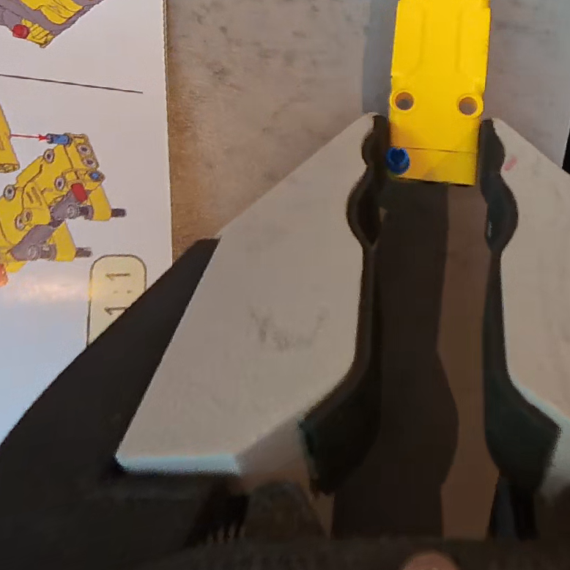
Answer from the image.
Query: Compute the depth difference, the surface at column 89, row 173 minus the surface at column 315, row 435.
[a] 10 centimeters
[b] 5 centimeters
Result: [b] 5 centimeters
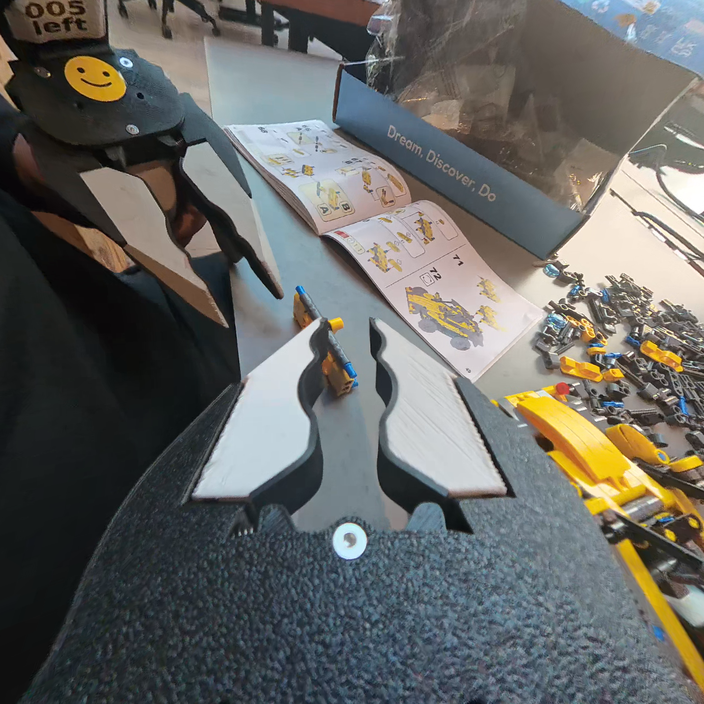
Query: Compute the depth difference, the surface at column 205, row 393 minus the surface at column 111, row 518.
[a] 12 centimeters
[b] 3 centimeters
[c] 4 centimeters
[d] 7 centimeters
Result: [d] 7 centimeters
